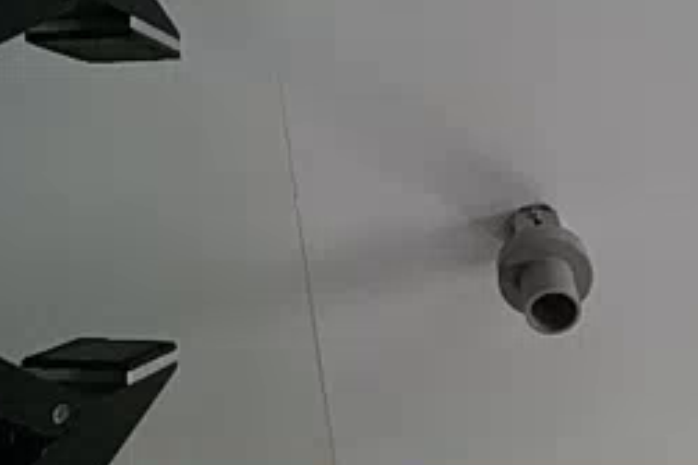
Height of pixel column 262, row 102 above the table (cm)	0.0
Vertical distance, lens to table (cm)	44.1
